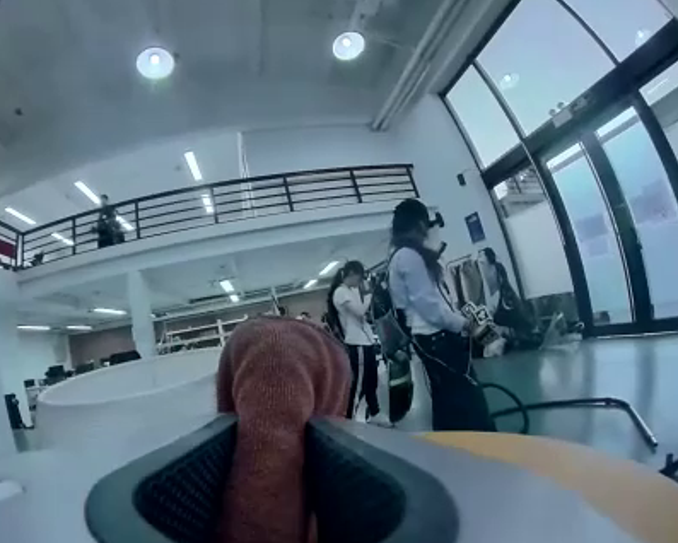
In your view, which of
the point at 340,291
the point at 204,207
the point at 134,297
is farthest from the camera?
the point at 204,207

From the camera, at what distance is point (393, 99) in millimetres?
4232

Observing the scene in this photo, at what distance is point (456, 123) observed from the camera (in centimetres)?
405.0

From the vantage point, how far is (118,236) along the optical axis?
10.326 ft

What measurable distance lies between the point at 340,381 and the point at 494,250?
13.929 feet

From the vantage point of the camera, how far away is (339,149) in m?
4.632

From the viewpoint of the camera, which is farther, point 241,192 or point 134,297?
point 241,192

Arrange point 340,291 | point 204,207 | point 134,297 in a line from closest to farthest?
point 340,291 < point 134,297 < point 204,207

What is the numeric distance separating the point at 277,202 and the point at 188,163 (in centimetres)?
184.8

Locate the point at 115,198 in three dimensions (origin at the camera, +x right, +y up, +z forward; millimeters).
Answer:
(-4173, 1515, 3688)

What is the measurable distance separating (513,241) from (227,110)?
5.048 metres

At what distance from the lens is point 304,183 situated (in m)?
4.317

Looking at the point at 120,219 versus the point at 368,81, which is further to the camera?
the point at 368,81

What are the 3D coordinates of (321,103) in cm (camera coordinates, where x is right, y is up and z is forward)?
(-20.3, 316.9, 445.7)

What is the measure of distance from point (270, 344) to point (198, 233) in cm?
389.7

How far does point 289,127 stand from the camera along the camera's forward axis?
14.790 feet

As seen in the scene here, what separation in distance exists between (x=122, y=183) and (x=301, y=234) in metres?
3.594

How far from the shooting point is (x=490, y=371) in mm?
2873

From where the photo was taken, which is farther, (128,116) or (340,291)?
(128,116)

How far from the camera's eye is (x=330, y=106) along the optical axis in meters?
4.553

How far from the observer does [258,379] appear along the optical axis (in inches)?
3.70

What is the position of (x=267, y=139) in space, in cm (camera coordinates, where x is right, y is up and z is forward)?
(-122.7, 246.6, 436.1)

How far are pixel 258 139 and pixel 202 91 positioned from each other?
4.256 feet
